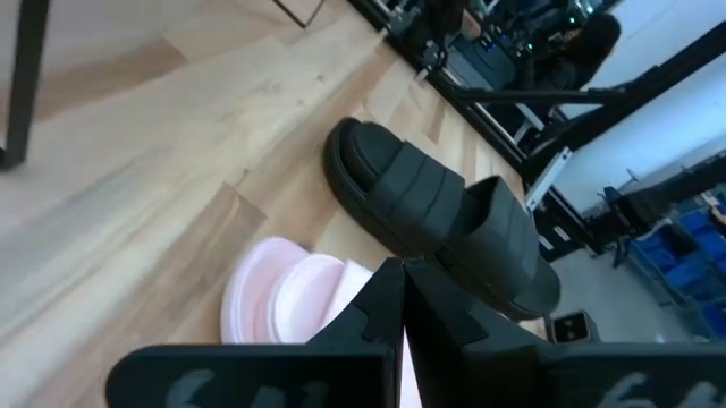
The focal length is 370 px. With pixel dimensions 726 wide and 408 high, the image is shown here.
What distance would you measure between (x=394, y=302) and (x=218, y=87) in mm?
307

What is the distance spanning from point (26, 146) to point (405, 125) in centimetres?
43.9

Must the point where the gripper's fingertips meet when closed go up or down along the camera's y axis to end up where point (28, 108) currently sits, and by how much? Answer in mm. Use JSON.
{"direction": "up", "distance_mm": 63}

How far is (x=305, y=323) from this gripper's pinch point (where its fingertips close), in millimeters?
110

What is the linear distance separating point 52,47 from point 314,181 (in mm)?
202

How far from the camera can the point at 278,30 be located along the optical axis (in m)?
0.447

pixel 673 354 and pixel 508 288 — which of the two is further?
pixel 508 288

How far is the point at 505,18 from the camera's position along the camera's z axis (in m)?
2.182

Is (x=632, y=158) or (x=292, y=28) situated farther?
(x=632, y=158)

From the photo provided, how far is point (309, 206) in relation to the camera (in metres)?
0.313

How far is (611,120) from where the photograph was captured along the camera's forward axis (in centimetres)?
69.8

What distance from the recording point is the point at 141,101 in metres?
0.258

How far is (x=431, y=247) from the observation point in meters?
0.334

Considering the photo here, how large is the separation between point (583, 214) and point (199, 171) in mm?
891

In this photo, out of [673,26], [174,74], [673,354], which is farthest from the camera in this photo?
[673,26]

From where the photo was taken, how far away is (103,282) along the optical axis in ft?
0.601

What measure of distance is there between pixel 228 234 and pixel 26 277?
0.103 meters

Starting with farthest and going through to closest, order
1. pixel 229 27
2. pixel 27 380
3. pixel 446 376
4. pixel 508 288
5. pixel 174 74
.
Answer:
pixel 229 27
pixel 508 288
pixel 174 74
pixel 27 380
pixel 446 376

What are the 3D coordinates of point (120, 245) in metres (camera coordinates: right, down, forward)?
(-0.134, 0.020, 0.198)

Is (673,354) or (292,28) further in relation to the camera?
(292,28)

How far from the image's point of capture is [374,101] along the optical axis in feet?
1.700

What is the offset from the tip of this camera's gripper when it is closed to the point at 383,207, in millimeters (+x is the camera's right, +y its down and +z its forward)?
(5, -19, 218)

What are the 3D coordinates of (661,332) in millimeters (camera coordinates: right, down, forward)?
(3235, 1369, 3978)

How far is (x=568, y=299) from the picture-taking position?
9.529 feet

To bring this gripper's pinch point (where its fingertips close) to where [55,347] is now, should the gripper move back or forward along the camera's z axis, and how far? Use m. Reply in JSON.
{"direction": "forward", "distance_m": 0.049}

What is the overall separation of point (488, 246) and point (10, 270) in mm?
310

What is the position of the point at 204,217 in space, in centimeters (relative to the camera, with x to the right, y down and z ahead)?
(-10.7, 0.6, 24.1)
